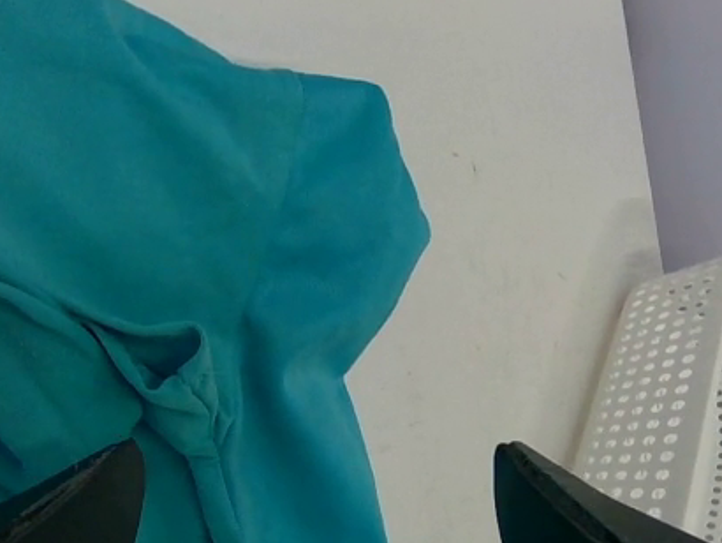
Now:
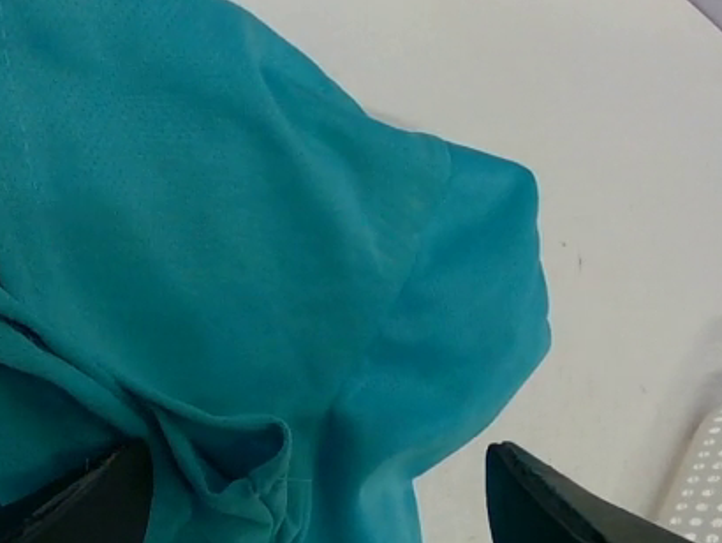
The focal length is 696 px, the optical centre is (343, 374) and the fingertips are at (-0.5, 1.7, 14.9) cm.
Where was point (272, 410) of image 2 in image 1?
[190, 316]
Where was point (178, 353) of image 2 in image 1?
[102, 276]
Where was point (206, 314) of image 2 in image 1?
[119, 241]
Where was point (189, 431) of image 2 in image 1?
[123, 340]
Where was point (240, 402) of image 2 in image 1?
[162, 313]
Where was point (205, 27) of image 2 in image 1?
[67, 8]
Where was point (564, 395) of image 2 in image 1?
[481, 289]
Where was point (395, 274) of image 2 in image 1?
[273, 190]
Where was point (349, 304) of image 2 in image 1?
[239, 221]
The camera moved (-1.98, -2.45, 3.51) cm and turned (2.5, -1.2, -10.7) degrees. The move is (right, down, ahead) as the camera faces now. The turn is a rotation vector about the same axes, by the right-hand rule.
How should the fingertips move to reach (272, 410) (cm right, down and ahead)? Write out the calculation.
Same point in image 1: (190, 316)
Lens distortion: small
Without the rotation = (190, 316) rotated by (-2.5, 1.2, 10.7) degrees = (216, 321)
Parallax in y = 321 - 410 = -89 px
Pixels from centre = 321 - 374 = -53 px
Depth = (focal length * move down - pixels from centre * move ahead) / parallax = (696 * (-2.45) - (-53) * 3.51) / (-89) = (-1705.2 - (-186.03)) / (-89) = -1519.17 / (-89) = 17.1 cm
Right of the camera = (x - centre x) * depth / focal length = (272 - 343) * 17.1 / 696 = -1.7 cm
Down from the camera = (y - centre y) * depth / focal length = (410 - 374) * 17.1 / 696 = 0.9 cm
Offset = (right, down, depth) - fingertips = (-1.7, 0.9, 17.1) - (-0.5, 1.7, 14.9) = (-1.2, -0.8, 2.2) cm
Between the fingers? no
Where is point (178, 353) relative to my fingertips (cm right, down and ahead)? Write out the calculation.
Same point in image 1: (102, 276)
Lens distortion: small
Without the rotation = (102, 276) rotated by (-2.5, 1.2, 10.7) degrees = (139, 266)
Parallax in y = 266 - 353 = -87 px
Pixels from centre = 266 - 374 = -108 px
Depth = (focal length * move down - pixels from centre * move ahead) / parallax = (696 * (-2.45) - (-108) * 3.51) / (-87) = (-1705.2 - (-379.08)) / (-87) = -1326.12 / (-87) = 15.2 cm
Right of the camera = (x - centre x) * depth / focal length = (178 - 343) * 15.2 / 696 = -3.6 cm
Down from the camera = (y - centre y) * depth / focal length = (353 - 374) * 15.2 / 696 = -0.5 cm
Offset = (right, down, depth) - fingertips = (-3.6, -0.5, 15.2) - (-0.5, 1.7, 14.9) = (-3.1, -2.2, 0.3) cm
Between the fingers? no
